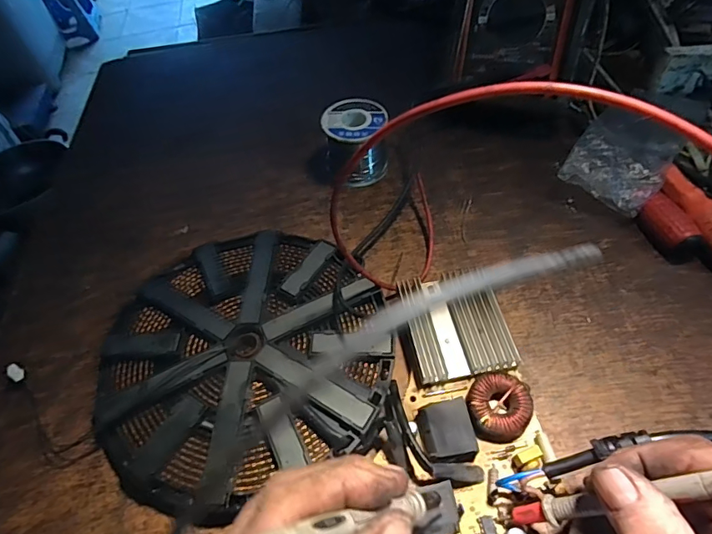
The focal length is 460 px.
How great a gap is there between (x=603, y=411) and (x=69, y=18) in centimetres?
285.6

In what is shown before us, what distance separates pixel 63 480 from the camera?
0.267 metres

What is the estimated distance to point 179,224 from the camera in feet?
1.229

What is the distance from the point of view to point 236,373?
0.278 meters

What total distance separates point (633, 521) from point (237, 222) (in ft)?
1.038

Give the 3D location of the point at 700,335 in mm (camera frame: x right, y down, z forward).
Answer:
(219, 43, 295)

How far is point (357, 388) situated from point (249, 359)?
69 millimetres

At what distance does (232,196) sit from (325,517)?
29.5cm

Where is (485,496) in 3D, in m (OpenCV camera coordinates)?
(0.068, 0.121, 0.244)

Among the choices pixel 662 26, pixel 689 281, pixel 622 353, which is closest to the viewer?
pixel 622 353

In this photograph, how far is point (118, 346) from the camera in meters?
0.298

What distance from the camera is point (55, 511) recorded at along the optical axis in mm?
258

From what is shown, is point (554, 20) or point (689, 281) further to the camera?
point (554, 20)

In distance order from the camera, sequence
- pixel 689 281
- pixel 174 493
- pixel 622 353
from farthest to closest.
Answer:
pixel 689 281 > pixel 622 353 > pixel 174 493

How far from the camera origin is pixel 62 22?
2.244m

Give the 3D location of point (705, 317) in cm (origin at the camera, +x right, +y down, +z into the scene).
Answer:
(22.9, 3.3, 30.4)

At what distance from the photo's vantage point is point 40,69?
1948 mm

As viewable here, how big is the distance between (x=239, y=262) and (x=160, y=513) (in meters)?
0.159

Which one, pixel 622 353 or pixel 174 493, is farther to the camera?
pixel 622 353

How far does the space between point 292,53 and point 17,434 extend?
1.382ft

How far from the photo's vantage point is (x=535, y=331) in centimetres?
30.2

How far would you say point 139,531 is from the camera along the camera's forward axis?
0.820ft

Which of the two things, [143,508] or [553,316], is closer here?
[143,508]
